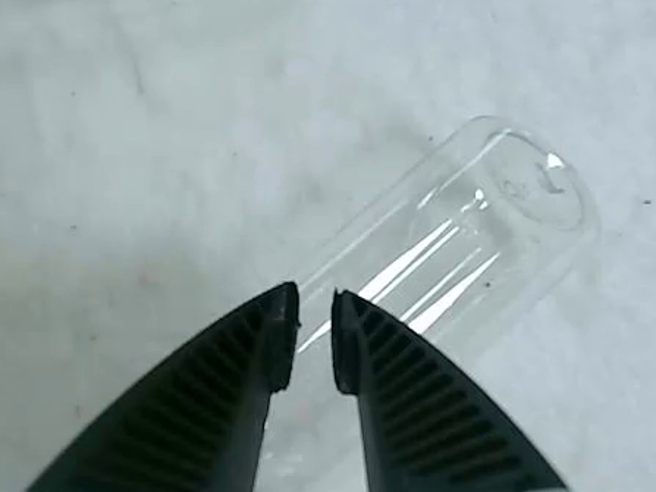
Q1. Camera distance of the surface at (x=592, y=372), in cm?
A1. The camera is 17.7 cm from the surface at (x=592, y=372).

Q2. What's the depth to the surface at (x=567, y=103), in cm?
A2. Looks like 18.9 cm.

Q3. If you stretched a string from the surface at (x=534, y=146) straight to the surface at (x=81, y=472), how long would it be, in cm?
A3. Around 14.4 cm.

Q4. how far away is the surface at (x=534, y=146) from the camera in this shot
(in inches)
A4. The camera is 7.3 in from the surface at (x=534, y=146).

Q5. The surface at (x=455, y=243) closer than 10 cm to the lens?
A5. No.

